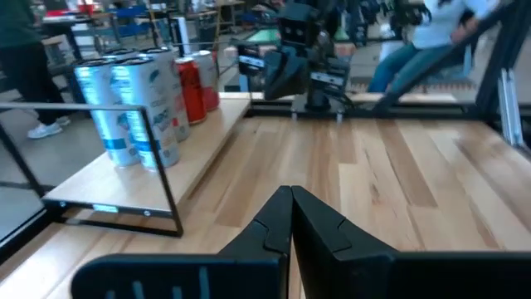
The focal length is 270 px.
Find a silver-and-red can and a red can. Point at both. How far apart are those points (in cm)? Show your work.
Silver-and-red can: pixel (202, 56), depth ≈ 55.6 cm
Red can: pixel (188, 71), depth ≈ 51.0 cm
Offset across the image ≈ 4.7 cm
Depth offset = 55.6 - 51.0 = 4.6 cm
Distance = √(offset across the image² + depth offset²) = √(4.7² + 4.6²) = 6.6 cm
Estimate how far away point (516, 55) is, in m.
0.517
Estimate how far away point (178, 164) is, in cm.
42.1
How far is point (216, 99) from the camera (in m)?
0.609
